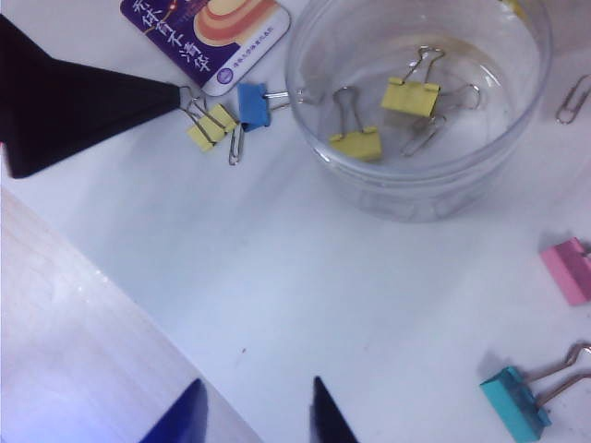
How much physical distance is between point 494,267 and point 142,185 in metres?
0.198

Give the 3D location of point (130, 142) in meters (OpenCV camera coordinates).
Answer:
(-0.106, -0.048, 0.262)

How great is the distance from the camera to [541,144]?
0.660 feet

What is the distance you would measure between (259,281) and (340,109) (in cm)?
10.3

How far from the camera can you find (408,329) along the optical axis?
19.6cm

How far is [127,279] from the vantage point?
241 millimetres

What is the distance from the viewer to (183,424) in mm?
79

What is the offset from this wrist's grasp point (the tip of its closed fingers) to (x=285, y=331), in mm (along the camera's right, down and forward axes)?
(1, 19, 115)

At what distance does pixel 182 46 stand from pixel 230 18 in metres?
0.035

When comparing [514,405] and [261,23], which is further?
[261,23]

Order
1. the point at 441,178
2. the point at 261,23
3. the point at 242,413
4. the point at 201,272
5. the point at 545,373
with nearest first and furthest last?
the point at 441,178
the point at 545,373
the point at 242,413
the point at 201,272
the point at 261,23

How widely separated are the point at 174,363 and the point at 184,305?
0.078m

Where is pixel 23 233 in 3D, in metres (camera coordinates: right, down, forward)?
(-0.223, 0.011, 0.340)

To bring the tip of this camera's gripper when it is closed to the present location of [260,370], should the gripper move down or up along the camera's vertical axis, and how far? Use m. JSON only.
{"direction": "down", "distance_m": 0.038}

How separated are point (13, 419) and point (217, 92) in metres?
0.277

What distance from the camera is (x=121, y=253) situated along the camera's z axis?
246 millimetres

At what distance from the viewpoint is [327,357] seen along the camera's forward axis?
7.97 inches

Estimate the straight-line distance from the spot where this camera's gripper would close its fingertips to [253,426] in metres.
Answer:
0.126

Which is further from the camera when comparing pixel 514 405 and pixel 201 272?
pixel 201 272

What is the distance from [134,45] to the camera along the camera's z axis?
280mm

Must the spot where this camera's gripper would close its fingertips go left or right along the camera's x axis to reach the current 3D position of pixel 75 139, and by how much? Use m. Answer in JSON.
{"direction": "left", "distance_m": 0.087}

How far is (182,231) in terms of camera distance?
0.783 ft

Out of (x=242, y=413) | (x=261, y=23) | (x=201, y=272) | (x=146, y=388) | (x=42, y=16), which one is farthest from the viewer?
(x=42, y=16)

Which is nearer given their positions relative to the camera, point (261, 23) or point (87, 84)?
point (87, 84)

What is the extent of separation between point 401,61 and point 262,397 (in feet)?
0.619

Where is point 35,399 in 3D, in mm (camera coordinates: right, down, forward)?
(-191, 129, 303)

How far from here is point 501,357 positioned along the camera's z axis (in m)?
0.184
